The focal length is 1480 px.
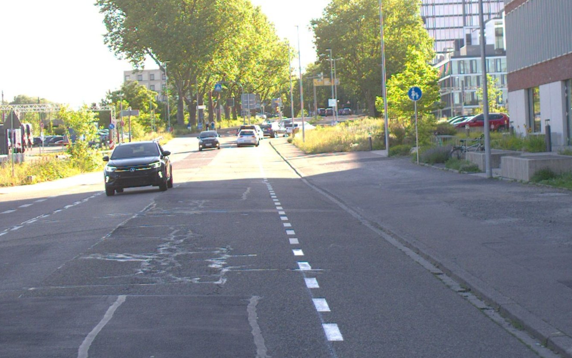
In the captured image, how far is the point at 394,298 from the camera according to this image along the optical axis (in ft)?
44.5

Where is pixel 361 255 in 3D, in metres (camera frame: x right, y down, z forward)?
(0.93, 0.92, 18.16)

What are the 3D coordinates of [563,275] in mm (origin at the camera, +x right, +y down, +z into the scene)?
(2723, 941, 14543)

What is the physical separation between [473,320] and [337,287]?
270 centimetres

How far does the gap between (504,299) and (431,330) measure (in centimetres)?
212

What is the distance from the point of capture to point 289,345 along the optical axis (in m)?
10.7

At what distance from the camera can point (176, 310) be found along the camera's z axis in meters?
12.3

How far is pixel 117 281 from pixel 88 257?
3471 millimetres

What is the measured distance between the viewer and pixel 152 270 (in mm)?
16544

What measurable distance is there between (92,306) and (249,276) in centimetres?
316

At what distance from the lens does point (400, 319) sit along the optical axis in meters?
12.1

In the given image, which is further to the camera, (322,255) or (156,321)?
(322,255)

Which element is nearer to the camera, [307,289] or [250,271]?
[307,289]

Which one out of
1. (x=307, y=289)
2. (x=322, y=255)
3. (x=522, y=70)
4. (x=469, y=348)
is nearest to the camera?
(x=469, y=348)

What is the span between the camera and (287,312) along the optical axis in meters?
12.5

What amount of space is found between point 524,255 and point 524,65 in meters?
58.2

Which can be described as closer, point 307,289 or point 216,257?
point 307,289

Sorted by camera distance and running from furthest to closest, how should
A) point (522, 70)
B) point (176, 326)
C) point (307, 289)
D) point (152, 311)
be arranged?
point (522, 70) → point (307, 289) → point (152, 311) → point (176, 326)

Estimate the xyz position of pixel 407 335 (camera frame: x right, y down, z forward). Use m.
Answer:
(0.91, 1.17, 11.16)

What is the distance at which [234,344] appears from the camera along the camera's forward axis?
1037 cm

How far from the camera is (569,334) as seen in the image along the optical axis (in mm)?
10937

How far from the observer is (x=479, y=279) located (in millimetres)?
14838

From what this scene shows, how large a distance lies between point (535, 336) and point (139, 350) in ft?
10.1
